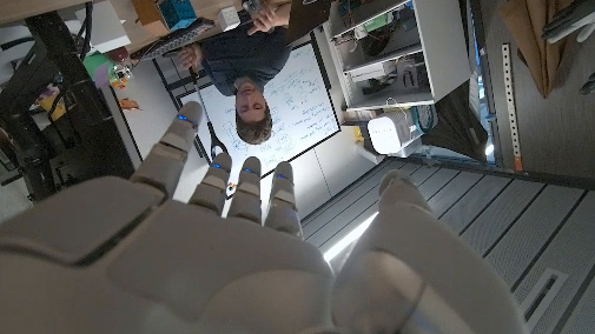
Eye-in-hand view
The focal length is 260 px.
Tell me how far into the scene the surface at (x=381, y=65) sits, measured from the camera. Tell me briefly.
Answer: 7.0 ft.
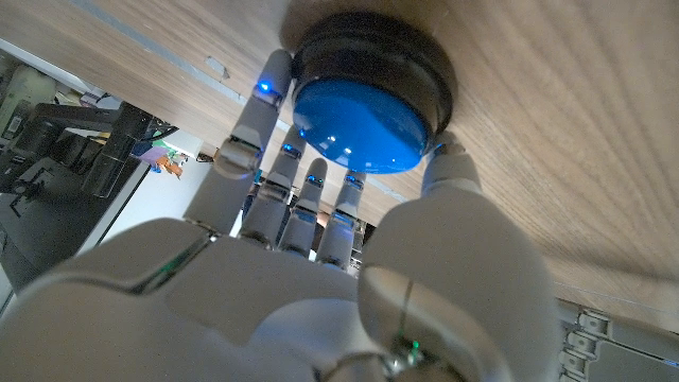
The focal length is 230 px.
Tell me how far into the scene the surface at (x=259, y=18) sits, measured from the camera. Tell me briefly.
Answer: 0.4 ft.
